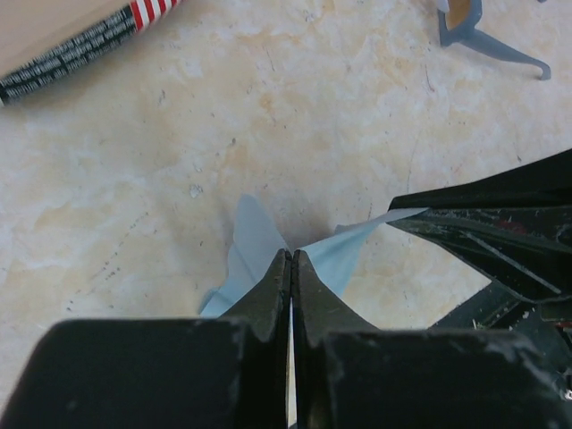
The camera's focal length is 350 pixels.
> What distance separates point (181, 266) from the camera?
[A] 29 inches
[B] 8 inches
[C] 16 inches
[B] 8 inches
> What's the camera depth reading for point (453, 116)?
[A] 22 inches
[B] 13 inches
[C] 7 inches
[B] 13 inches
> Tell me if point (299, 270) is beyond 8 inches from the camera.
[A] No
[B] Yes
[A] No
